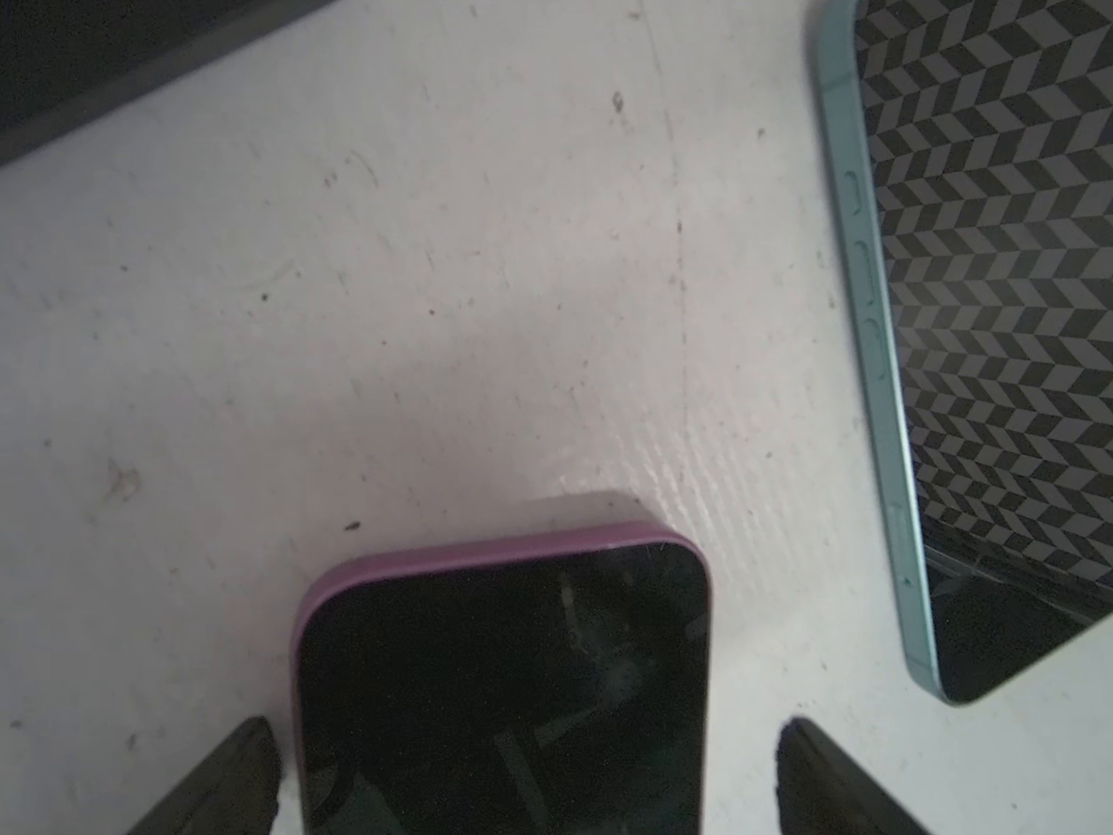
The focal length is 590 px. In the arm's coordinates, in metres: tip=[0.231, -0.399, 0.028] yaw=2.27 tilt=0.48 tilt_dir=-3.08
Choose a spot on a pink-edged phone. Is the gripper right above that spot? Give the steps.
Pink-edged phone: at (504, 714)
Where the gripper would land: (499, 735)
Offset right in the image ≈ 0.000 m
Offset up in the image ≈ 0.004 m
Image right, in the arm's axes = (cos(yaw), sin(yaw)) = (cos(2.27), sin(2.27)) = (-0.644, 0.765)
Image up, in the arm's axes = (-sin(yaw), cos(yaw)) = (-0.765, -0.644)
Move = offset right * image right + offset up * image up = 0.000 * (-0.644, 0.765) + 0.004 * (-0.765, -0.644) = (-0.003, -0.003) m
New position = tip + move = (0.231, -0.399) + (-0.003, -0.003) = (0.228, -0.402) m
Length of the move = sqrt((-0.003)^2 + (-0.003)^2) = 0.004 m
Lined up (within 0.02 m)? 0.004 < 0.02, so yes
